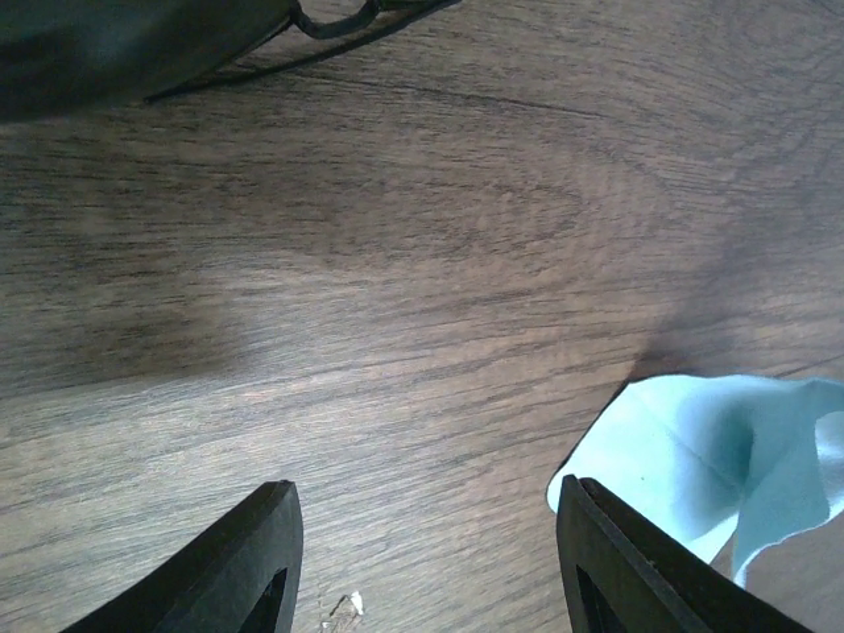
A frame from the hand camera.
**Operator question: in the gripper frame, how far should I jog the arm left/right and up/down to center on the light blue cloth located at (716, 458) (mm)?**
Right 103 mm / down 51 mm

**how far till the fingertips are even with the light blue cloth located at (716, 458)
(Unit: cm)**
About 7 cm

